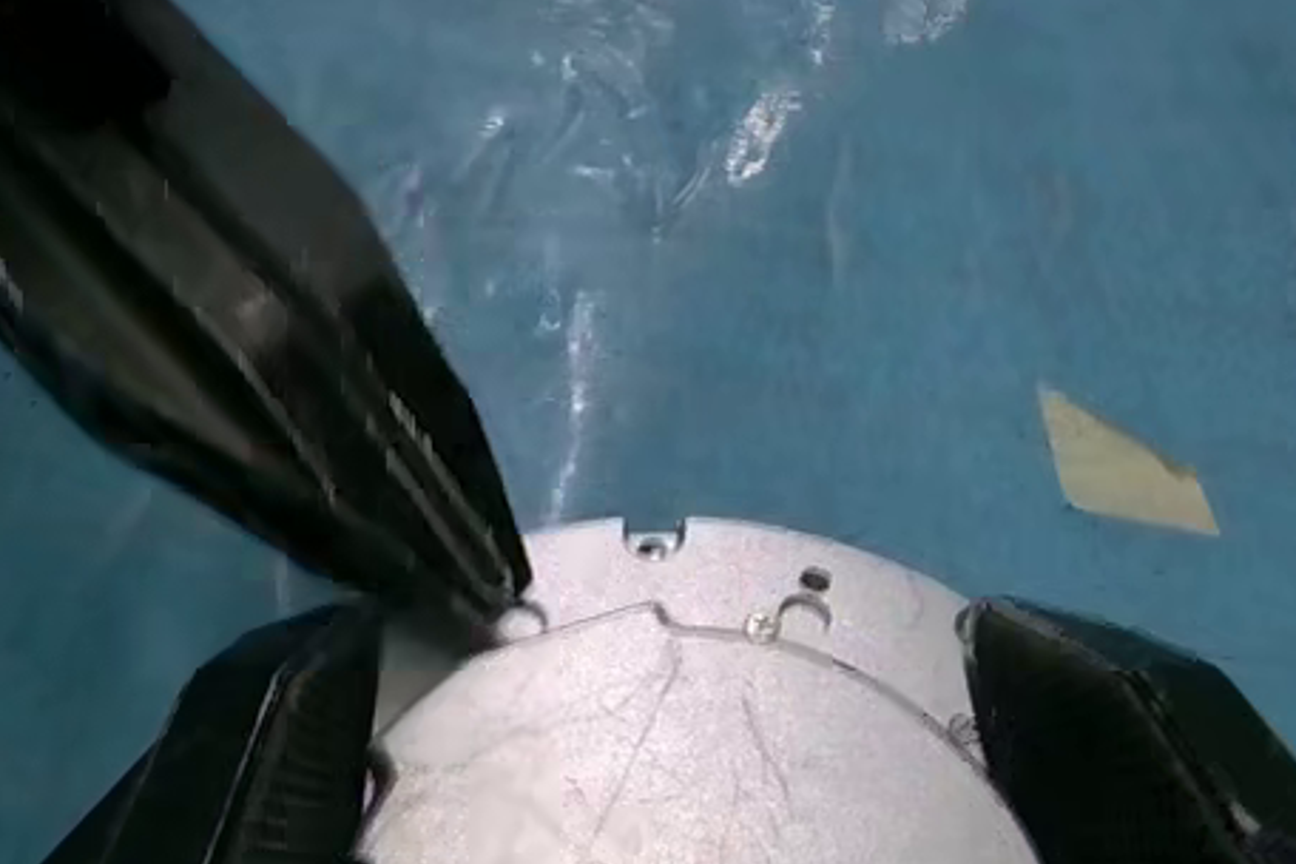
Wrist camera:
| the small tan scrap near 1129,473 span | 2.5 cm |
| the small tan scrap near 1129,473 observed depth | 15.7 cm |
